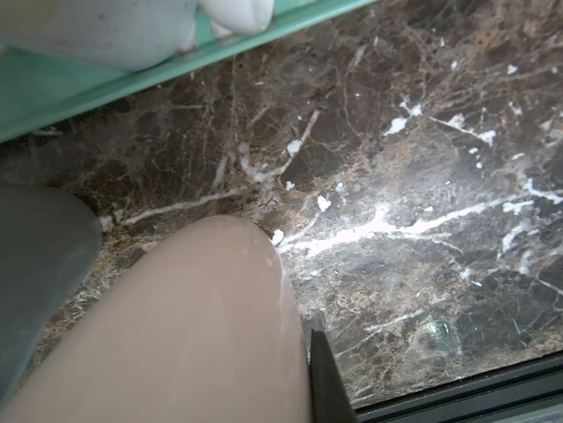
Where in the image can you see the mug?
(182, 329)

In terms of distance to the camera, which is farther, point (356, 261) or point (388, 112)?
point (356, 261)

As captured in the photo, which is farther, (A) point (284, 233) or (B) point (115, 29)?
(A) point (284, 233)

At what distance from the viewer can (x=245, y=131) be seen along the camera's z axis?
145mm

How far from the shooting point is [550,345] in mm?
184

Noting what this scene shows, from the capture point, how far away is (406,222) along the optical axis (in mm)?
157

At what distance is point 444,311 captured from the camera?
7.03 inches

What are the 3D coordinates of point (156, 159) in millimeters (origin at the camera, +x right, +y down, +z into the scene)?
(-77, -30, 153)

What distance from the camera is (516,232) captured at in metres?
0.155

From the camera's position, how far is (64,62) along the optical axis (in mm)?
135

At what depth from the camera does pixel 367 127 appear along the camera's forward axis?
0.459 ft

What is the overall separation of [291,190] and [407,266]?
0.331 feet

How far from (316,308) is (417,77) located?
0.160 metres

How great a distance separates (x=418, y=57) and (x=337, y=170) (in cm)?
7.2

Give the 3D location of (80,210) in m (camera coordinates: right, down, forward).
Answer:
(-0.127, -0.001, 0.159)

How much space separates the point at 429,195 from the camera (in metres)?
0.150

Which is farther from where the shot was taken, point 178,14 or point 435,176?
point 435,176

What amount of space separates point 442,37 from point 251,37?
103 mm
